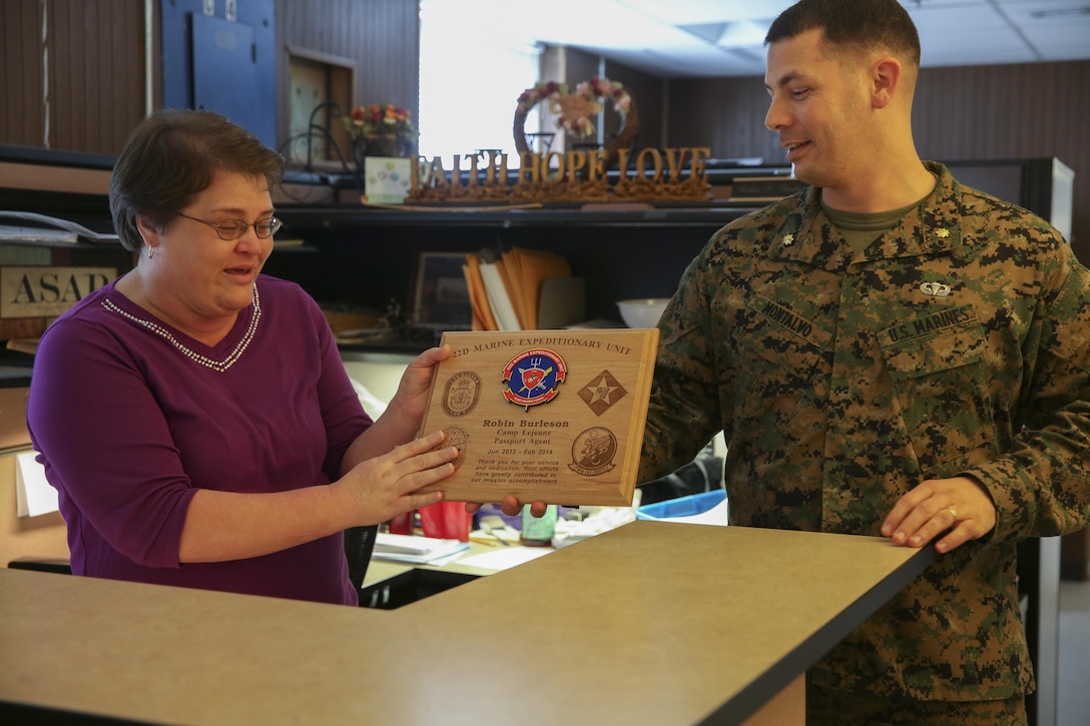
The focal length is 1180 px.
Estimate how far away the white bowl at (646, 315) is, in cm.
304.0
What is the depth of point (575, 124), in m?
3.40
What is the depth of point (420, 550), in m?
2.84
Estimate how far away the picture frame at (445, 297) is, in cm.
336.7
